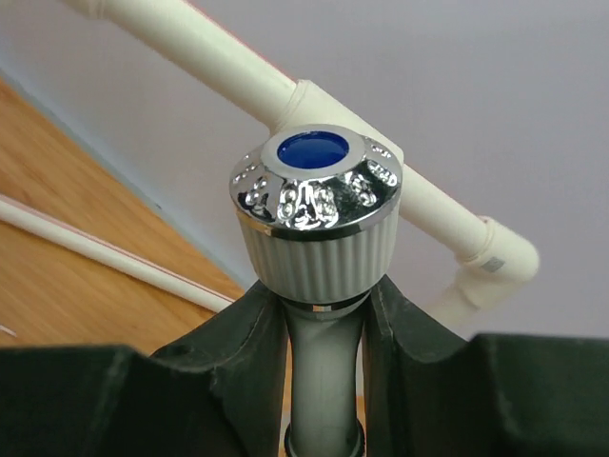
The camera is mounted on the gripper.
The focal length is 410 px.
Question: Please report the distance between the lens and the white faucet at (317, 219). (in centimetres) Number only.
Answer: 8.8

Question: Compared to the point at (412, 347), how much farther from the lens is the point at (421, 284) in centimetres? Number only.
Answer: 50.2

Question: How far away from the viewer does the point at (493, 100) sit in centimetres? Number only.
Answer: 45.7

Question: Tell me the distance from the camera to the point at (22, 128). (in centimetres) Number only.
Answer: 59.5

